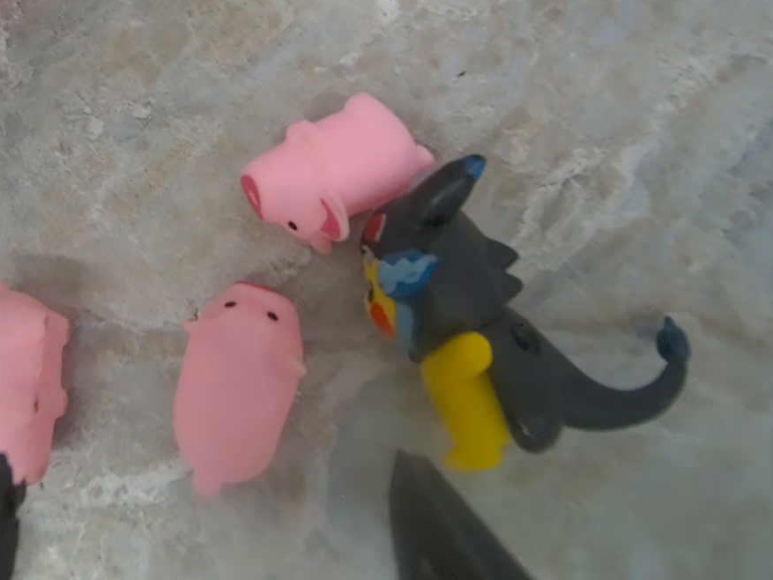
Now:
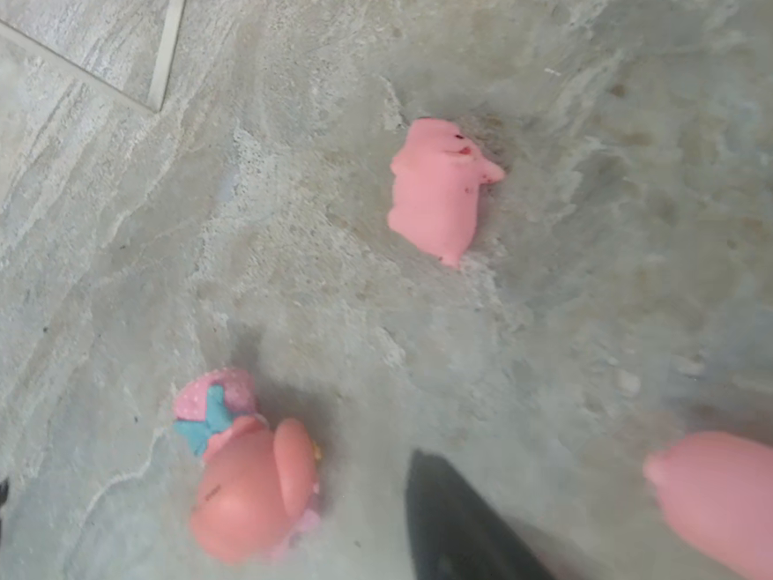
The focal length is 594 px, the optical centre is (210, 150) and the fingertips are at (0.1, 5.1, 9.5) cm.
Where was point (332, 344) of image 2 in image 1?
out of view
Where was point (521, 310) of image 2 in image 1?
[24, 67]
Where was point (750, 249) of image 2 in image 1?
[200, 17]
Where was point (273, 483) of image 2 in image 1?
out of view
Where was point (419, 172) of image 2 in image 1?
out of view
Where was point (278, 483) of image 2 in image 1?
out of view
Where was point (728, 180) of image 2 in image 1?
out of view
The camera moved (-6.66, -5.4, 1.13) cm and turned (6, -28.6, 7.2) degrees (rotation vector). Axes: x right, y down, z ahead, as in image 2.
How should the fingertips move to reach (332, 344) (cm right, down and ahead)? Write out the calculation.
Same point in image 1: out of view, so can't triangulate
Depth by eye ≈ 24.3 cm
Right of the camera ≈ 5.0 cm
Down from the camera ≈ 7.4 cm
From the fingertips = (right, down, depth) - fingertips = (5.0, 7.4, 24.3) - (0.1, 5.1, 9.5) = (4.9, 2.3, 14.8) cm
Would closing now pinch that exact spot? no
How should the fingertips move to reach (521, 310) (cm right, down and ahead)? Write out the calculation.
Same point in image 1: (24, 67)
Lens distortion: small
Corrected for the turn = (24, 67) rotated by (-6, 28.6, -7.2) degrees = (323, 137)
Shift in x = 323 - 521 = -198 px
Pixels from centre = 323 - 210 = 113 px
Depth = (focal length * move right - pixels from centre * move ahead) / shift = (594 * (-6.66) - 113 * 1.13) / (-198) = (-3956.04 - 127.69) / (-198) = -4083.73 / (-198) = 20.6 cm
Right of the camera ≈ 10.8 cm
Down from the camera ≈ 5.2 cm
From the fingertips = (right, down, depth) - fingertips = (10.8, 5.2, 20.6) - (0.1, 5.1, 9.5) = (10.7, 0.1, 11.1) cm
Would closing now pinch that exact spot? no
